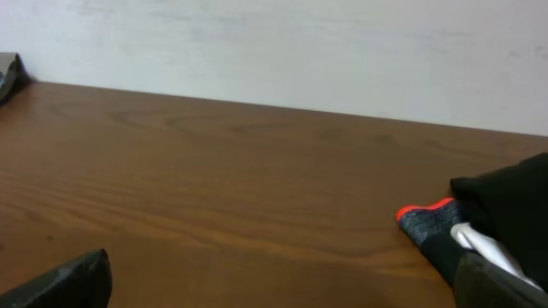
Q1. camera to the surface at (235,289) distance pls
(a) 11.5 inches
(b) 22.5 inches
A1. (a) 11.5 inches

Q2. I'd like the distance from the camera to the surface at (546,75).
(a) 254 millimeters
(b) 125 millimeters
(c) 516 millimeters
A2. (c) 516 millimeters

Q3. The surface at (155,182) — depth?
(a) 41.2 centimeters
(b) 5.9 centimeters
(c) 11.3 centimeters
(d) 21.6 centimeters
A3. (a) 41.2 centimeters

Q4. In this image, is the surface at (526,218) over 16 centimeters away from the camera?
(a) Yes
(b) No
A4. (a) Yes

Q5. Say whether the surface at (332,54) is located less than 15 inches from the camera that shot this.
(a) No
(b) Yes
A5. (a) No

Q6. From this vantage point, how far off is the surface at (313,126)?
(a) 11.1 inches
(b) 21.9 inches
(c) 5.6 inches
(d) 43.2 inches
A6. (b) 21.9 inches

